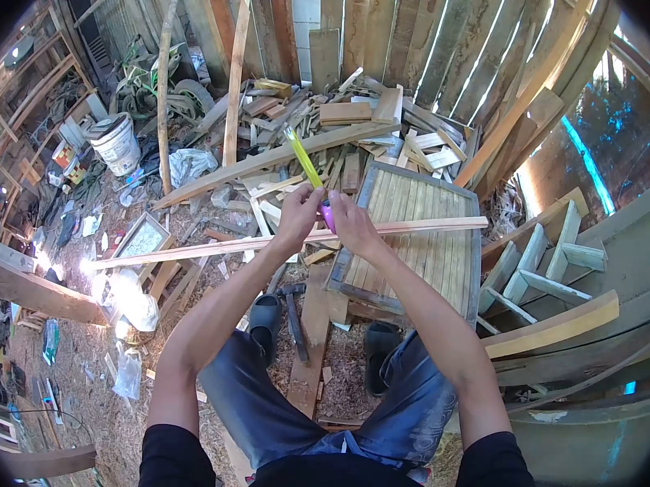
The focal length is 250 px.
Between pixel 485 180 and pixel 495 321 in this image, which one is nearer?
pixel 495 321

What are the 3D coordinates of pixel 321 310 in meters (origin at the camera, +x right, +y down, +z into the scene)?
(-0.012, 0.223, 0.812)

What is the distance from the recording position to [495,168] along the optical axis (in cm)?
91.9

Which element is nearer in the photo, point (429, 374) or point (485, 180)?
point (429, 374)

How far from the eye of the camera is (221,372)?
0.31 m

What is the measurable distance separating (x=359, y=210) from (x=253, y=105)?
3.377 feet

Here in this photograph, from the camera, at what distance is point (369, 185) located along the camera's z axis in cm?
63.5

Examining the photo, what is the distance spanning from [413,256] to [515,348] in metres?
0.38

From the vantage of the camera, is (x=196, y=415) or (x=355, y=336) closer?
(x=196, y=415)

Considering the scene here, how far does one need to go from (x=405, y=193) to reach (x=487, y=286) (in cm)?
42.8

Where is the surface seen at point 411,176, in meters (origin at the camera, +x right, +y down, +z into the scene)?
(0.245, -0.192, 0.662)

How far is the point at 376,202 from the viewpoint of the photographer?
614 mm

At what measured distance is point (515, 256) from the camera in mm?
685

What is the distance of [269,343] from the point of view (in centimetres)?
74.0

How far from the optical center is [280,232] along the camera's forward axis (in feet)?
1.19

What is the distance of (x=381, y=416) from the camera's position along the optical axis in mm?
367

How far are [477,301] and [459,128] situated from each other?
1.05 m

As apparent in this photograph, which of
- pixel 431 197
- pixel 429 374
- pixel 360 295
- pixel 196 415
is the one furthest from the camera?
pixel 431 197

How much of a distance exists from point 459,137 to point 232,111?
3.668ft

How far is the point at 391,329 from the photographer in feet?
2.46

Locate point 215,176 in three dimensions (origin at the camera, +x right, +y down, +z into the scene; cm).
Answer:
(-47.0, -29.2, 98.0)

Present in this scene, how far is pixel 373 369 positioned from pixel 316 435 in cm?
34.1

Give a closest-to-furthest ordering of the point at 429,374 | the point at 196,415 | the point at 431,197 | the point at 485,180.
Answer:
the point at 196,415, the point at 429,374, the point at 431,197, the point at 485,180
